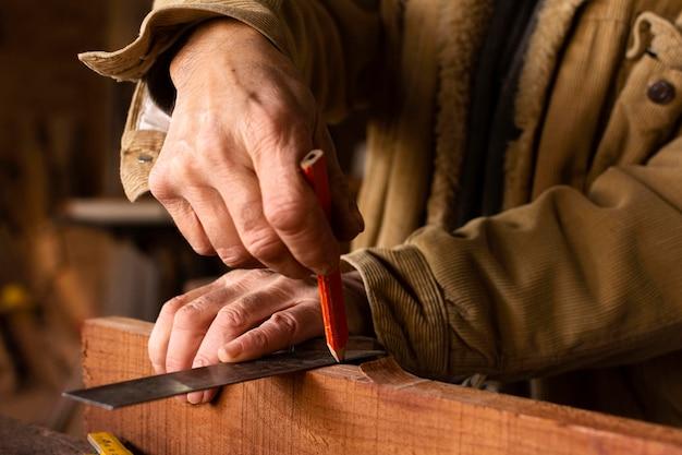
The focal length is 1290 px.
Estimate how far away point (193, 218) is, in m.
0.86
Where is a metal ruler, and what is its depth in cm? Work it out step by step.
Location: (207, 378)
Endpoints: (65, 395), (381, 351)
Size in the image = sqrt((381 - 65)^2 + (395 - 351)^2) = 319 px
Physical size ≈ 19.4 cm
Distance = focal length * physical size / size in the image = 1290 * 19.4 / 319 = 78.5 cm
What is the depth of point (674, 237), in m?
0.97
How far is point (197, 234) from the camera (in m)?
0.86
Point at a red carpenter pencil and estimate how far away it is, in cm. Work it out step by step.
Location: (331, 278)
Endpoints: (314, 152), (338, 361)
Size in the image = sqrt((338 - 314)^2 + (361 - 152)^2) = 210 px
Physical size ≈ 13.5 cm
Distance = focal length * physical size / size in the image = 1290 * 13.5 / 210 = 82.9 cm
